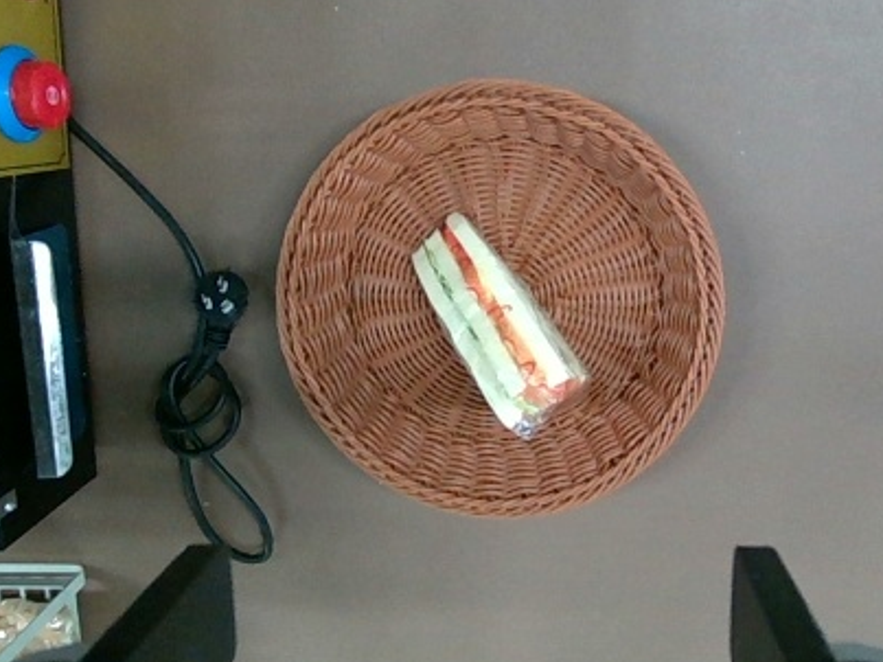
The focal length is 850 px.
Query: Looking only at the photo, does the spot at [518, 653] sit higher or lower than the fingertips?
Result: lower
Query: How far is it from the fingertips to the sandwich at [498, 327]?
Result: 35.2 centimetres
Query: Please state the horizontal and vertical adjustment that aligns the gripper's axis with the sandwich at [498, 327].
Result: 1.9 centimetres to the left, 3.1 centimetres down
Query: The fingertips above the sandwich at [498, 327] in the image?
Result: no
